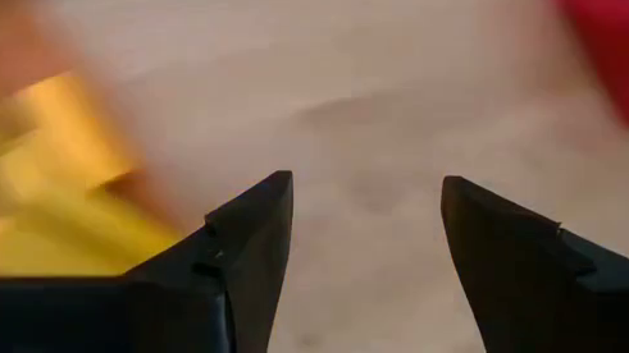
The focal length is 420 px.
Operator: If we only count the gripper's forward direction, how far is the yellow block near 53,104 from the fingertips (metres)?
Robot: About 0.095 meters
Operator: I need to center on the yellow block near 53,104. Shift left or right?
Robot: Left
